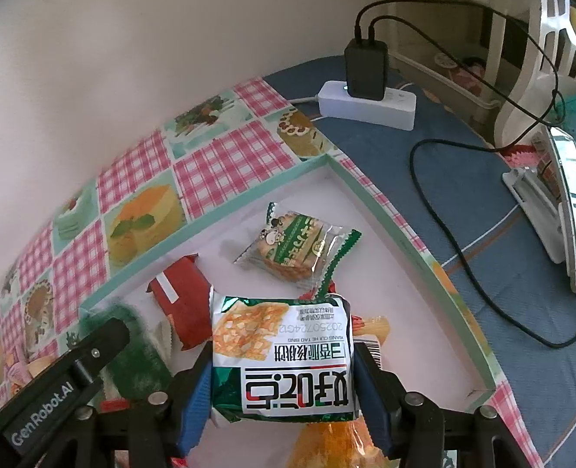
The distance between the camera and the spot at (237, 360) comes out to 9.0 cm.
The camera sees the spot at (88, 292) at a depth of 24.4 cm.
From the lens, the spot at (375, 165) is about 24.7 cm away.
Of the spot at (285, 379) and the spot at (151, 143), the one with the larger depth is the spot at (151, 143).
Measured from the camera, the spot at (501, 266) is 17.3 cm away.
The spot at (501, 209) sits 19.9 cm from the camera.
A straight line from the spot at (501, 209) to the spot at (88, 292) would be 45.2 cm long.
Taking depth into account, the spot at (151, 143) and the spot at (237, 360) are 34.8 cm apart.
